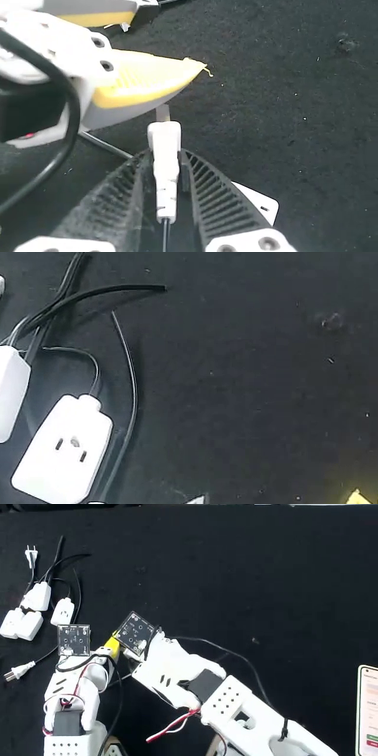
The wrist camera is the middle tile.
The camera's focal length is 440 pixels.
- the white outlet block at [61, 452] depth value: 0.202 metres.
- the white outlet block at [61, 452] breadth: 0.032 metres.
